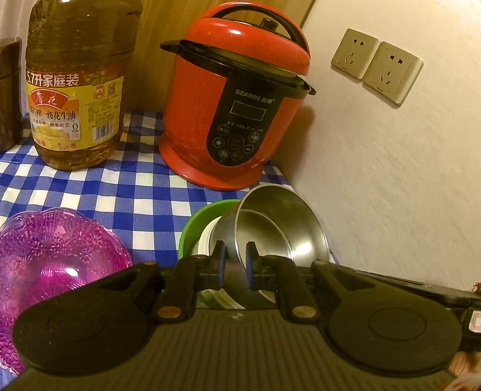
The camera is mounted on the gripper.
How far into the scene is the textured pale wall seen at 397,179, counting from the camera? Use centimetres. 27.3
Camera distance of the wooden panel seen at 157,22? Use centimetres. 31.9
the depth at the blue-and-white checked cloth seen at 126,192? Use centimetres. 30.4
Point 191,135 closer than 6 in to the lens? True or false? False.
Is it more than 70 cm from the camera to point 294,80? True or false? False.
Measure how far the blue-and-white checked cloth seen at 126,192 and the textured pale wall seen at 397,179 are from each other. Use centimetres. 39.1
